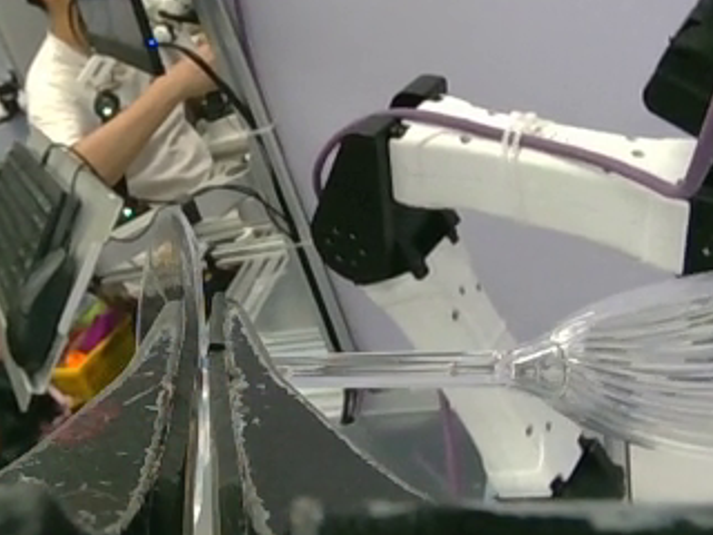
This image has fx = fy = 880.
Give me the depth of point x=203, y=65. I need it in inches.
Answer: Point x=203, y=65 sits about 35.3 inches away.
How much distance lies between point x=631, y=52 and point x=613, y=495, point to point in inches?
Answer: Straight line: 15.3 inches.
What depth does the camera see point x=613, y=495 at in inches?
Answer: Approximately 27.4 inches.
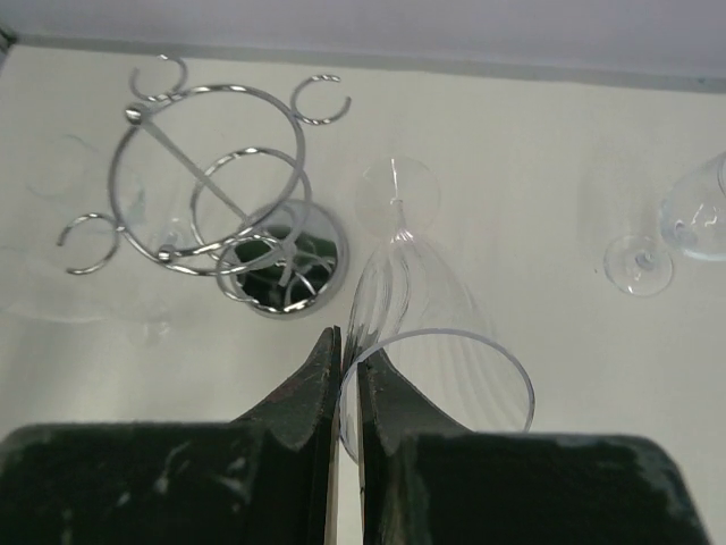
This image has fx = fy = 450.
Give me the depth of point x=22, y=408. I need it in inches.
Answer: Point x=22, y=408 sits about 21.0 inches away.
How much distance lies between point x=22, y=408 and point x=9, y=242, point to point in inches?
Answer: Straight line: 9.1 inches.
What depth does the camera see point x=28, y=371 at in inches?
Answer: Approximately 21.5 inches.
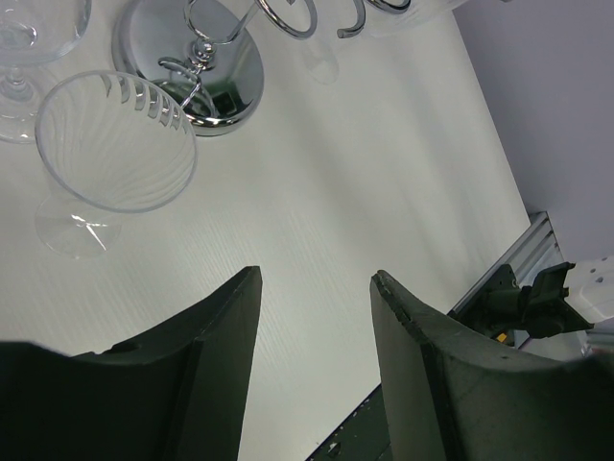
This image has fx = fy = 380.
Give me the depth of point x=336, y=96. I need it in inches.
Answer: Point x=336, y=96 sits about 19.0 inches away.
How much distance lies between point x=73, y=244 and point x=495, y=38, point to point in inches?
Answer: Straight line: 31.1 inches.
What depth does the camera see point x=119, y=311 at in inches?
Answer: Approximately 12.1 inches.
